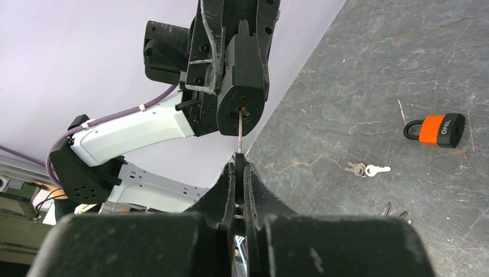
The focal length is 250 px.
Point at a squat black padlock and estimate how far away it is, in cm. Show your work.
Pixel: (442, 127)
Endpoints: (434, 115), (434, 144)
Size in pixels = 144 - 115 = 29 px
Real size ≈ 4.2 cm
Depth = focal length * real size / size in pixels = 250 * 4.2 / 29 = 36.2 cm
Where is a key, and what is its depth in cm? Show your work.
Pixel: (372, 169)
Endpoints: (365, 170), (388, 170)
Size in pixels = 388 - 365 = 23 px
Real size ≈ 3.6 cm
Depth = focal length * real size / size in pixels = 250 * 3.6 / 23 = 39.1 cm
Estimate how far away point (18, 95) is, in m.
0.626
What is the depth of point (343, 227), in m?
0.033
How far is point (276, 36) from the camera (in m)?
0.741
